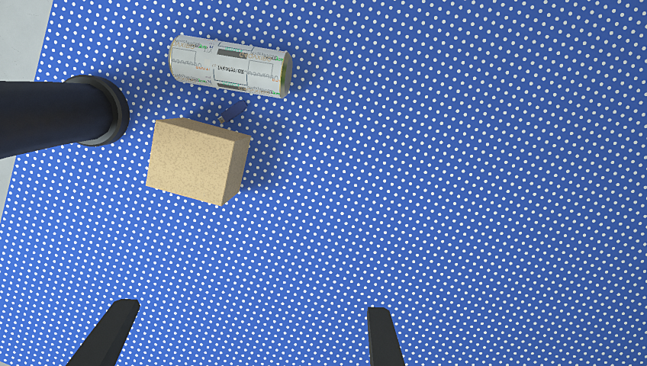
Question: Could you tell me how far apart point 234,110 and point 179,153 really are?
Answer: 9 cm

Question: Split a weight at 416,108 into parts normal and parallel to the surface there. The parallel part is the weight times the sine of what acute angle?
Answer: 0°

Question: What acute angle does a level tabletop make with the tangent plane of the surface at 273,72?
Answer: 2°

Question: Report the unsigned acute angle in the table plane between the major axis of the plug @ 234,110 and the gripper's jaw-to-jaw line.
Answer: 35°

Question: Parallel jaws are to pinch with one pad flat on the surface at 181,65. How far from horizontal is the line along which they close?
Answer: 70°

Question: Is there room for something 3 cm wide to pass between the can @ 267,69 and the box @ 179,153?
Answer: Yes

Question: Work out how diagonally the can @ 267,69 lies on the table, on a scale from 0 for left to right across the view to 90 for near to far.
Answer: 9°

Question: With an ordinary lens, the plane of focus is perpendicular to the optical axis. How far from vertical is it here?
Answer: 77°

